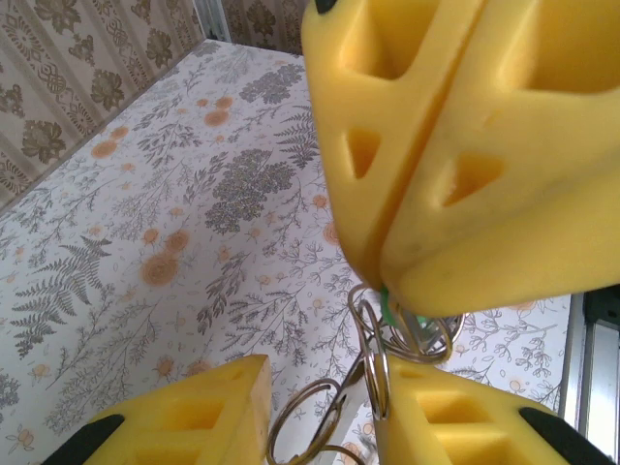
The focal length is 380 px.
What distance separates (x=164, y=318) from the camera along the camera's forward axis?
0.412 metres

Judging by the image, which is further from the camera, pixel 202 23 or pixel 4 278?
pixel 202 23

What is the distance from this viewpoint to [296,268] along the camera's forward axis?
1.428 ft

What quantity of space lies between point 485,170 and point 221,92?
2.251ft

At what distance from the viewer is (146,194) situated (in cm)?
52.6

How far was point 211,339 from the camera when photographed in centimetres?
39.4

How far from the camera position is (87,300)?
433 mm

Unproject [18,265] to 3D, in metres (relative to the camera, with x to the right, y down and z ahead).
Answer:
(-0.371, 0.041, 0.471)

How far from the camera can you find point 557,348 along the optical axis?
359 millimetres

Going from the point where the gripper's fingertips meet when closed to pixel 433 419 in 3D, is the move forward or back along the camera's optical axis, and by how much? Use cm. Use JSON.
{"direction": "back", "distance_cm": 2.0}

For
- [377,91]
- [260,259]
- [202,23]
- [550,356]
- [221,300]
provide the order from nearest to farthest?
[377,91]
[550,356]
[221,300]
[260,259]
[202,23]

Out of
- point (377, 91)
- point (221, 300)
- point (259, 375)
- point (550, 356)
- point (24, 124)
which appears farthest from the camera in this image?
point (24, 124)

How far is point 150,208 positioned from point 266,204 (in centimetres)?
16.0

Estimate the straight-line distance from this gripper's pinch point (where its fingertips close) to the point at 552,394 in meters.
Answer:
0.342

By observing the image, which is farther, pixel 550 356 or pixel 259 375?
pixel 550 356

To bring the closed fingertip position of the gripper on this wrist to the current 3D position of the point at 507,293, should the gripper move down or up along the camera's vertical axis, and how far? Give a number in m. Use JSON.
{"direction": "up", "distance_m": 0.027}

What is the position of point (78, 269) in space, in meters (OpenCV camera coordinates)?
(-0.288, 0.045, 0.460)

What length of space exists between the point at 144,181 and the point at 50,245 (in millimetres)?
145

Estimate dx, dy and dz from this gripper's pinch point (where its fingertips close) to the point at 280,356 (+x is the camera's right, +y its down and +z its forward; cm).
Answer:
(-3.5, 8.9, 28.4)

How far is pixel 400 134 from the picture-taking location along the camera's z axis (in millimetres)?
42

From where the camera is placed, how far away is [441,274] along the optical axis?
4.1 cm

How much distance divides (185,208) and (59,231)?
171 mm

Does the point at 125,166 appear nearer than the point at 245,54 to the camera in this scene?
Yes

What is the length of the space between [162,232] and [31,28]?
35.2 cm

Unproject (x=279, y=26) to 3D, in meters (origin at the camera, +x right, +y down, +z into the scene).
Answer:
(-0.068, -0.417, 0.756)

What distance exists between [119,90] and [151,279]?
421mm

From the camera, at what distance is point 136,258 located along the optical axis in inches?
18.21
